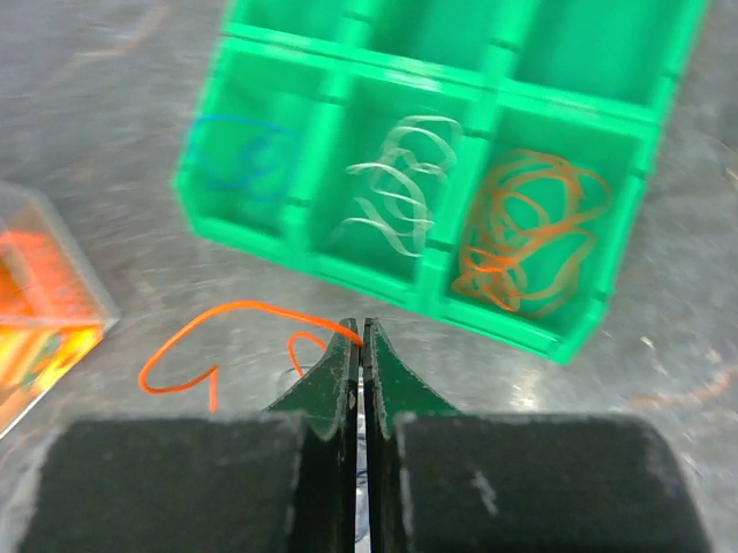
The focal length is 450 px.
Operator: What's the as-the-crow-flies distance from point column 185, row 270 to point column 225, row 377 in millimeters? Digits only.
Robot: 123
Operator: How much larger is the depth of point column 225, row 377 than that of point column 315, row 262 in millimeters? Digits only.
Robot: 62
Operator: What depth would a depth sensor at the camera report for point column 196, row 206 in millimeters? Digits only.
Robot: 424
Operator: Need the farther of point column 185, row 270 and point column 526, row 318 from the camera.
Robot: point column 185, row 270
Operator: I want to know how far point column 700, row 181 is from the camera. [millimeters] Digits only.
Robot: 368
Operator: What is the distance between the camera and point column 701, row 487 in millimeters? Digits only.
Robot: 352
